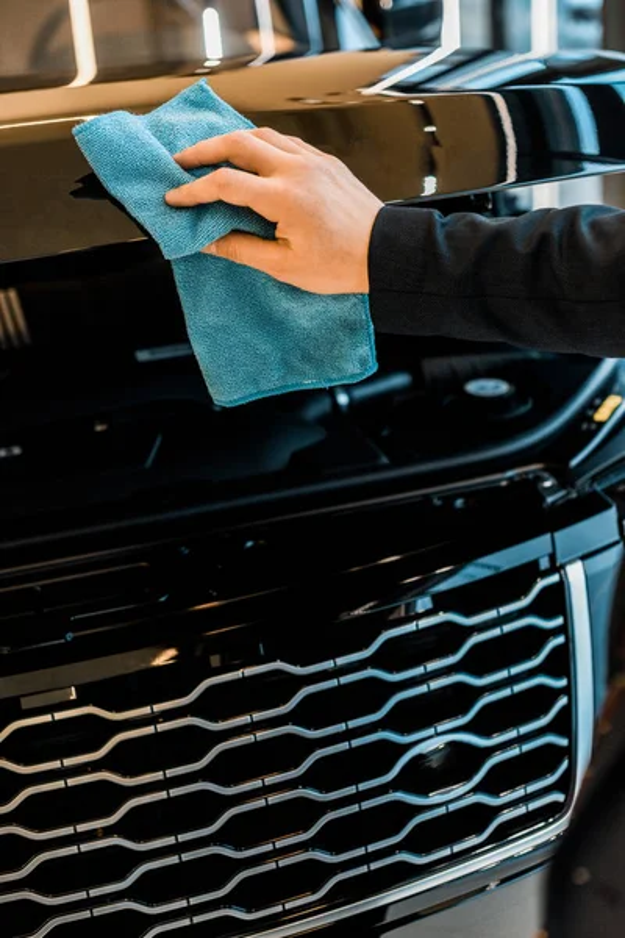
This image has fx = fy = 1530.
the spot at pixel x=275, y=14 depth (from camera) (feet) = 4.7
the blue microfiber cloth at x=224, y=291 depth estimate (feet) = 4.0
measured depth of the spot at pixel x=422, y=486 (feet) = 4.6
straight-line distance the blue microfiber cloth at x=224, y=291 to the spot at pixel x=422, y=486 (feet) = 1.0
